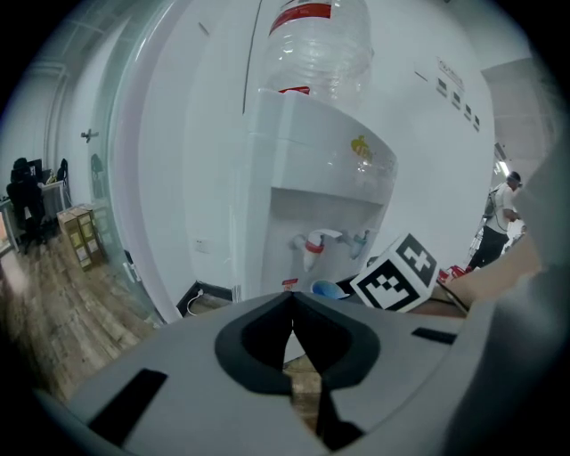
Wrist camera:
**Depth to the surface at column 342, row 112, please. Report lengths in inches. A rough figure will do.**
5 in

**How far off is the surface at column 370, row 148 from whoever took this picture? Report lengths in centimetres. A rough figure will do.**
16 cm

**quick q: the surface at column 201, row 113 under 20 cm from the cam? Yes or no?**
no

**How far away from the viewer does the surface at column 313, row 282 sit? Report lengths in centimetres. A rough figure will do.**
28 cm

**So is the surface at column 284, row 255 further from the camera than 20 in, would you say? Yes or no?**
no

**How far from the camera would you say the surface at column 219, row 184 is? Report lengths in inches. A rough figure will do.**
19 in

